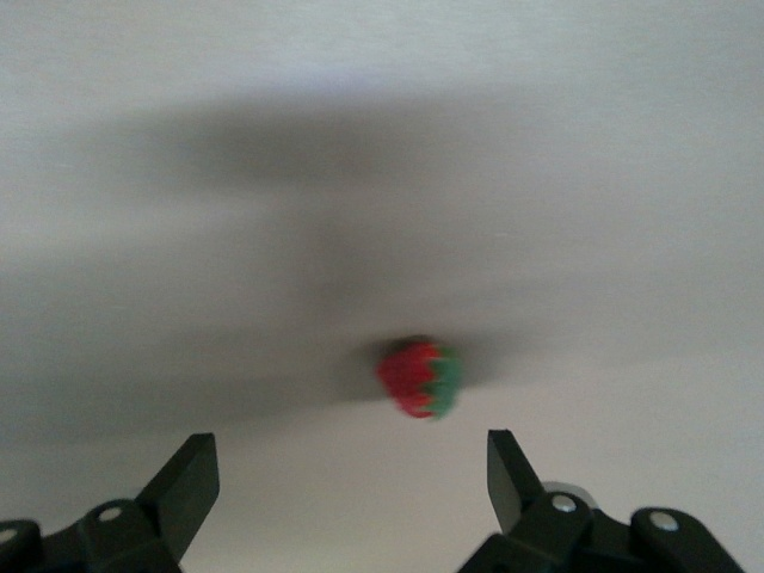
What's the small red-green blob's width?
I'd say 1.2 inches.

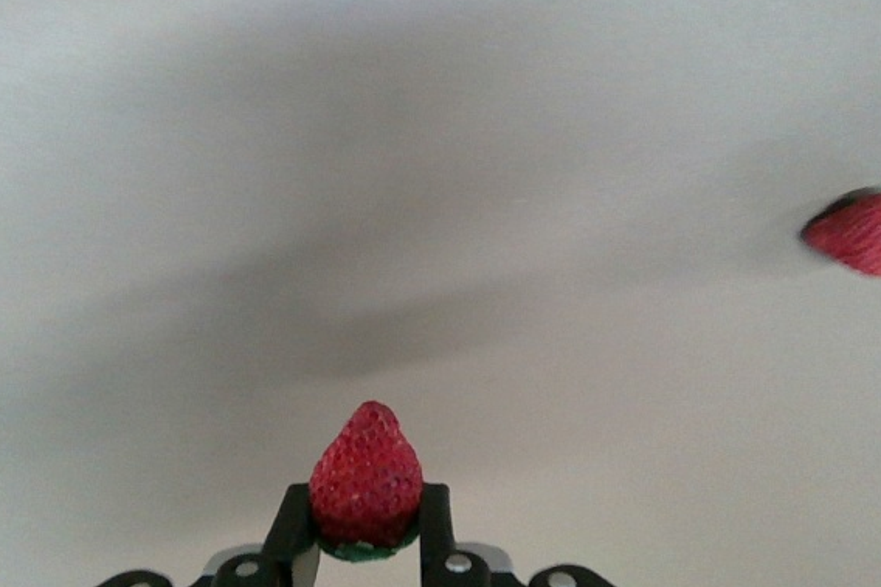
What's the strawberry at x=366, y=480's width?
I'd say 1.1 inches.

